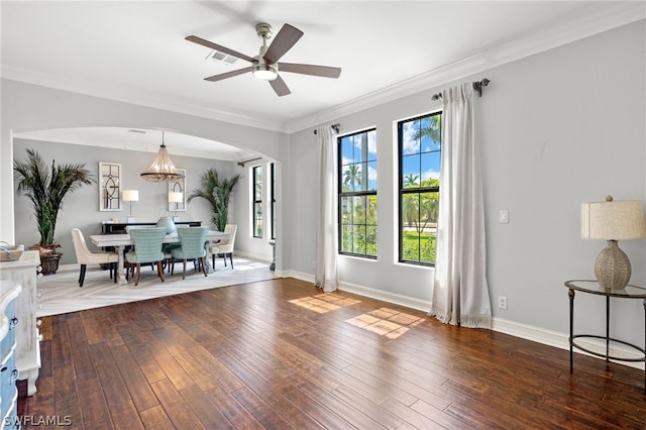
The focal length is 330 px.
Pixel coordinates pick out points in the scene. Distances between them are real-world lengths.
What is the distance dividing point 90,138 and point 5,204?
4.01 m

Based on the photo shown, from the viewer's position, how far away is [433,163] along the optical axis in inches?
157

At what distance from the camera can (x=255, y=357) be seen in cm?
273

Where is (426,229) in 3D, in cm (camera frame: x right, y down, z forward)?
(129, 18, 408)

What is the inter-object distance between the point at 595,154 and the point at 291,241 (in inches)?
177

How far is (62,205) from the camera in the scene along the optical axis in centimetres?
672

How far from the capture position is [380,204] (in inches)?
177

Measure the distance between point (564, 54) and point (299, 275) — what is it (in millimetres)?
4656

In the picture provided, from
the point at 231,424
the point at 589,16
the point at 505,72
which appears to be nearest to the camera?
the point at 231,424

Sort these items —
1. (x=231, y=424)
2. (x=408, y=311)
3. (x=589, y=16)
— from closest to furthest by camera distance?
(x=231, y=424) → (x=589, y=16) → (x=408, y=311)

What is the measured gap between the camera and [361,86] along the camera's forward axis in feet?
13.7

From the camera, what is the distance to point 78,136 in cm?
676

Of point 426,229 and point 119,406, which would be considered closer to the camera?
point 119,406

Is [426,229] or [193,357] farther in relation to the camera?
[426,229]

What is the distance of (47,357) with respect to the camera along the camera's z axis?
8.89 feet

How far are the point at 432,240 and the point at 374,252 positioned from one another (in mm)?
918

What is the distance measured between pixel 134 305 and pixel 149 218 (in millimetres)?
4107

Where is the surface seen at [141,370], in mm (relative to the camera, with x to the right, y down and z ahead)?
(-1377, 1185, 2496)

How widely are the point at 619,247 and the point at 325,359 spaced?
2.45 m

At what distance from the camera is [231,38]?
304 centimetres

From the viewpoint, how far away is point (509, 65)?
3.20 m

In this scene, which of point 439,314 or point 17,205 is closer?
point 439,314

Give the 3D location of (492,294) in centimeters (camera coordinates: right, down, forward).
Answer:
(172, 81, 334)
